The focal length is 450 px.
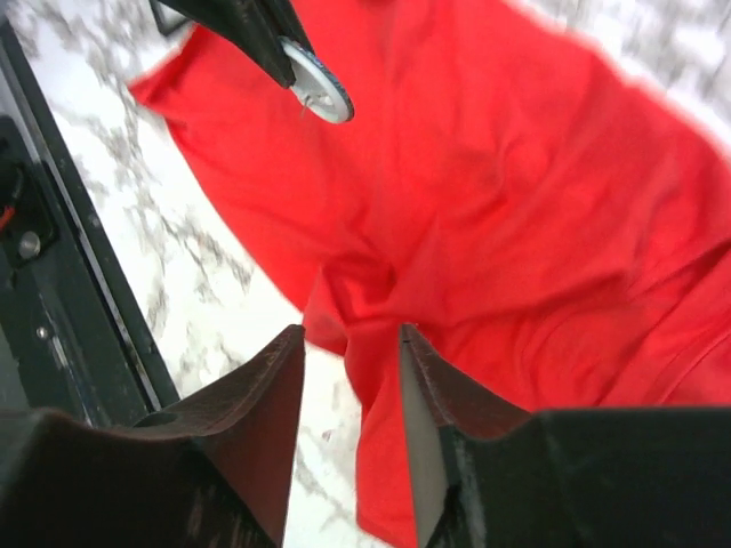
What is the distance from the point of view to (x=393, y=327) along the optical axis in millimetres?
311

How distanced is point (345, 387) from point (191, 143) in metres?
0.29

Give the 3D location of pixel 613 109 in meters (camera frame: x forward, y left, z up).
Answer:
(0.309, -0.171, 0.117)

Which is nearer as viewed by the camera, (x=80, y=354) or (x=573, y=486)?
(x=573, y=486)

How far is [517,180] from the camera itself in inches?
12.85

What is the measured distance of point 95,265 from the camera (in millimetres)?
470

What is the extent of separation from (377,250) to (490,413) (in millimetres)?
295

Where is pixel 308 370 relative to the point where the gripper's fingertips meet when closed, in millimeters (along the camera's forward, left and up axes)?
(230, 44, -60)

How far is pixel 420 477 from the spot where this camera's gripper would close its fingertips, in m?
0.06

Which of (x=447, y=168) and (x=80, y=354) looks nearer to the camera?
(x=447, y=168)

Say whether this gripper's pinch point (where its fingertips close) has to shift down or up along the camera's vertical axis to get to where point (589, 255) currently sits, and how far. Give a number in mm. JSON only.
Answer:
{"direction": "up", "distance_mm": 33}

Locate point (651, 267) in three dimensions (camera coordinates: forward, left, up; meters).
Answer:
(0.285, -0.182, 0.006)

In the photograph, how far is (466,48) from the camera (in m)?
0.36

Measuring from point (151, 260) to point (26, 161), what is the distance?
0.23 metres

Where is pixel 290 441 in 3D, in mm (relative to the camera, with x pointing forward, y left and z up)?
(121, 21, -45)

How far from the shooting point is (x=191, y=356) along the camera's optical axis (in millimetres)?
415

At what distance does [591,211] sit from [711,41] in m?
0.17

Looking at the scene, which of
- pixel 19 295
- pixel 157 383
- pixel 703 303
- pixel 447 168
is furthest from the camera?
pixel 19 295

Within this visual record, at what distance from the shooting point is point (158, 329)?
1.415 feet

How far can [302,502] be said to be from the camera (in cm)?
36.2

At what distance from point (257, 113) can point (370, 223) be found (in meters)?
0.17

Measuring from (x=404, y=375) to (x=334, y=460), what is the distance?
0.880ft

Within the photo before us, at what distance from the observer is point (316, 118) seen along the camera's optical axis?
1.326 feet

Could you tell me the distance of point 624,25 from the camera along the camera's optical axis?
34.7 cm

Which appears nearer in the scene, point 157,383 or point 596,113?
point 596,113

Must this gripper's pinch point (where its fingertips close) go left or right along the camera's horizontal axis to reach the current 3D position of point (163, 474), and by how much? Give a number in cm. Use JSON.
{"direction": "left", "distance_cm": 1.7}

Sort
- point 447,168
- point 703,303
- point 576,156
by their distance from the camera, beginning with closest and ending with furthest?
point 703,303, point 576,156, point 447,168
